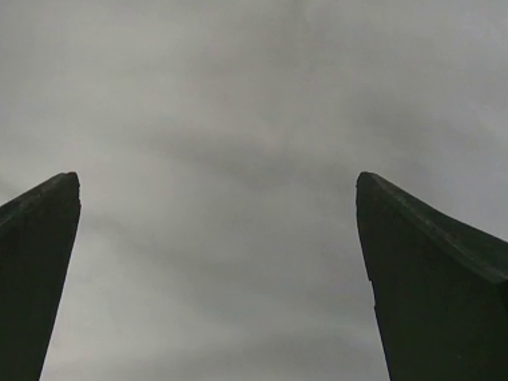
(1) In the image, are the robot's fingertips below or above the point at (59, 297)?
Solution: The robot's fingertips appear above the point at (59, 297) in the image.
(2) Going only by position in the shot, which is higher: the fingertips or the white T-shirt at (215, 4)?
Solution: The white T-shirt at (215, 4) is higher in the shot.
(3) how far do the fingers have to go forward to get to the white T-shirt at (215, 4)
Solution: I'd say 0.093 metres.
